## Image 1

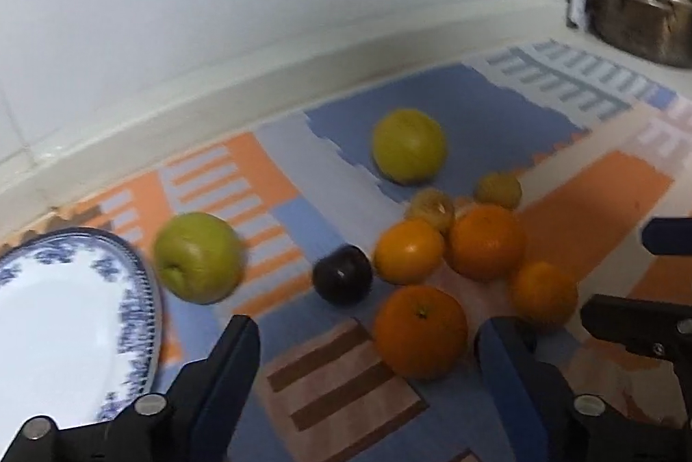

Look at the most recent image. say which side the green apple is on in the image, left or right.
Left
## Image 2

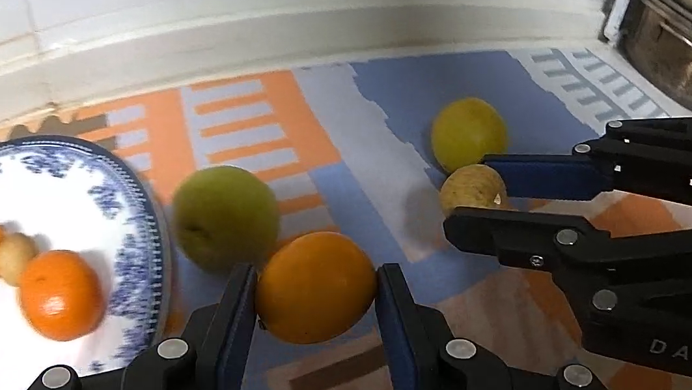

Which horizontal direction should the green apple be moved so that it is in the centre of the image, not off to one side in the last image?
Right
